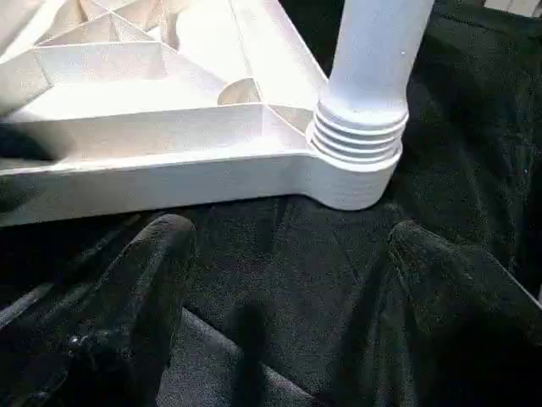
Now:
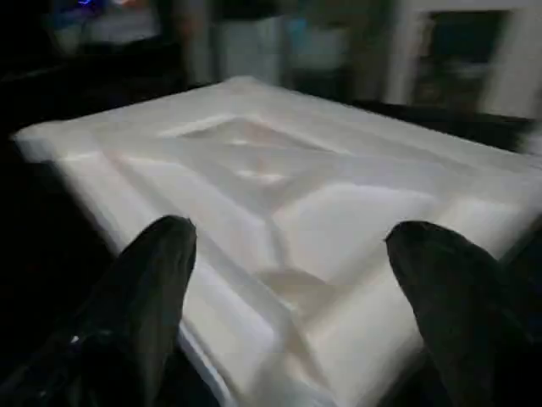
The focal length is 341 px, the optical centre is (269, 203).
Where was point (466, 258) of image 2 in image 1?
on the gripper
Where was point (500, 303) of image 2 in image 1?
on the gripper
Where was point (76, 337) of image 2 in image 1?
on the gripper
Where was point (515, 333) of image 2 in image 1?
on the gripper
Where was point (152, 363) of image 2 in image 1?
on the gripper
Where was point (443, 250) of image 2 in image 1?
on the gripper
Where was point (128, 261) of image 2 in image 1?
on the gripper
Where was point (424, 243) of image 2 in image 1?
on the gripper
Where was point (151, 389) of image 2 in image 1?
on the gripper
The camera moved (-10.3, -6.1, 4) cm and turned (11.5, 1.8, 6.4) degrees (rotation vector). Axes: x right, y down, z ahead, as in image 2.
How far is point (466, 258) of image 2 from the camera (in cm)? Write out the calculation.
Same point in image 1: it moves with the camera, so can't triangulate
Estimated depth ≈ 7.3 cm
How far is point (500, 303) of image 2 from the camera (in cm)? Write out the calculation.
Same point in image 1: it moves with the camera, so can't triangulate
Estimated depth ≈ 6.2 cm
